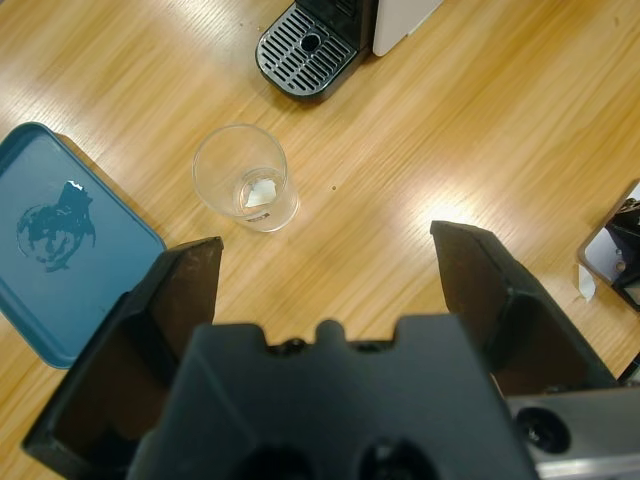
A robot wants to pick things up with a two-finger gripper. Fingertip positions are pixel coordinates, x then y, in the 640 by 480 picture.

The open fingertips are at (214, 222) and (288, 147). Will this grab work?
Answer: Yes

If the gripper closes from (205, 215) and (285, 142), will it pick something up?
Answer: Yes

